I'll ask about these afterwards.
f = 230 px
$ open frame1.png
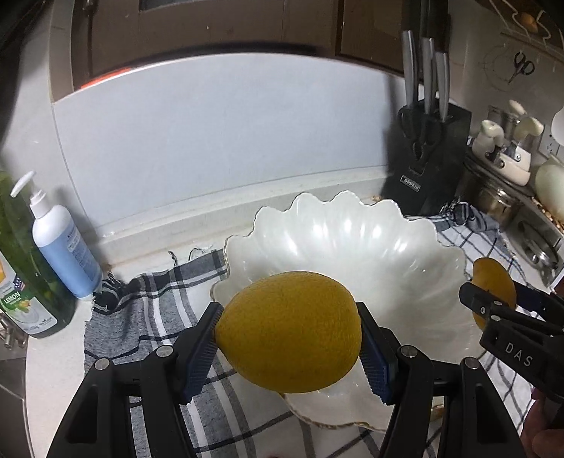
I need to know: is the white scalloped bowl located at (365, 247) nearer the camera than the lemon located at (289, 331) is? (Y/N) N.
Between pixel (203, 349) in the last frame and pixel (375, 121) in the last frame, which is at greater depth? Pixel (375, 121) in the last frame.
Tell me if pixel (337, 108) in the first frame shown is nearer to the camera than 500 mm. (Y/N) Y.
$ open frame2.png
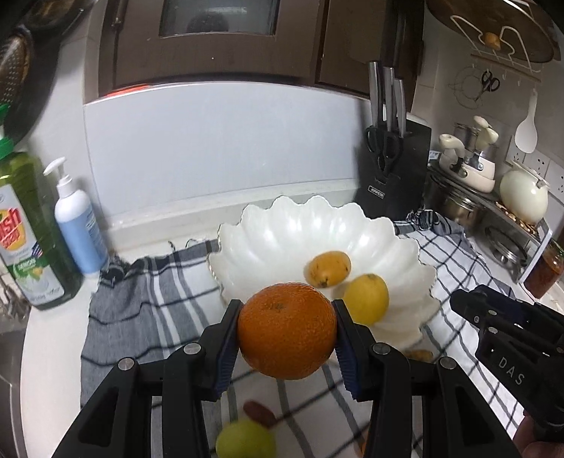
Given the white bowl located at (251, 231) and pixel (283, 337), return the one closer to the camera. Pixel (283, 337).
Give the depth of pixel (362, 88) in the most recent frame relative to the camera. About 462 mm.
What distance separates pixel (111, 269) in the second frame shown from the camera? About 270 mm.
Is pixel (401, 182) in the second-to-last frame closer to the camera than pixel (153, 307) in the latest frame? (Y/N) N.
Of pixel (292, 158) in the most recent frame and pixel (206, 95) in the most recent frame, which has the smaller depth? Pixel (206, 95) in the most recent frame.
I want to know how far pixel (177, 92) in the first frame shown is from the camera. About 212 mm.
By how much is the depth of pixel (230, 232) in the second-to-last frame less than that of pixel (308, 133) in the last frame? 62 mm.
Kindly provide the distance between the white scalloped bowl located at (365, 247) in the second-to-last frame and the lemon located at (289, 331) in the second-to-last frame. About 250 mm.
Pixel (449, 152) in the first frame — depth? About 290 mm.
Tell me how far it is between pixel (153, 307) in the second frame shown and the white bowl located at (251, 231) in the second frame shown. About 171 mm.
